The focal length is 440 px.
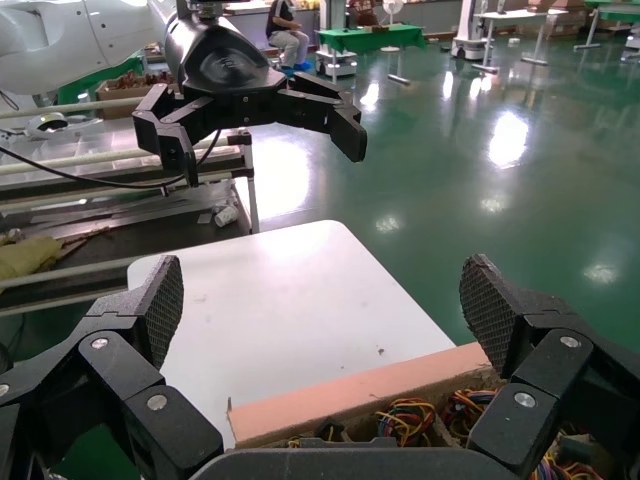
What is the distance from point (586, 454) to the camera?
0.385 m

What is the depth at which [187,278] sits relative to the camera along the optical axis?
1009 millimetres

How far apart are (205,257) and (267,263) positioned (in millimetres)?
161

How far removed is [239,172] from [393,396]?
116.1cm

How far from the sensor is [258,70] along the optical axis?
337 mm

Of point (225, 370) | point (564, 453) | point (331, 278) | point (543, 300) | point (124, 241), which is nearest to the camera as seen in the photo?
point (543, 300)

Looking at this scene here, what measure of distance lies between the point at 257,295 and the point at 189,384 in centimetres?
26.7

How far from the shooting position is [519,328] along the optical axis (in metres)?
0.115

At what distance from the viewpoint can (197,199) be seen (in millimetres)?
2005

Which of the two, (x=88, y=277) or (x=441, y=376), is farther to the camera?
(x=88, y=277)

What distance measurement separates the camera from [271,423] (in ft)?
1.337

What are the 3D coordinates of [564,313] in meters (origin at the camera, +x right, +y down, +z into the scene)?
(0.062, 0.019, 0.115)

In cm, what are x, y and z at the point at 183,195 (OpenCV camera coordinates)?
(-65.1, -21.2, 203.7)

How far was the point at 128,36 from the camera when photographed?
20.36 inches

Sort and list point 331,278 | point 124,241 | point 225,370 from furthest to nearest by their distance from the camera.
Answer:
point 124,241, point 331,278, point 225,370

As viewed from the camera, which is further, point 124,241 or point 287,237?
point 124,241

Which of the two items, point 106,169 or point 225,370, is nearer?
point 225,370

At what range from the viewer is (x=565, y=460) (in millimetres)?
386

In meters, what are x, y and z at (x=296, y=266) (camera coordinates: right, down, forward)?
(-0.058, 0.064, 1.049)

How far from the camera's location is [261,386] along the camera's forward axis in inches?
29.44

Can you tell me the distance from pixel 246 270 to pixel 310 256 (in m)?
0.163

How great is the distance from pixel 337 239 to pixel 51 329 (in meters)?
1.249

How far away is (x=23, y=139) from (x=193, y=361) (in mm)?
1178
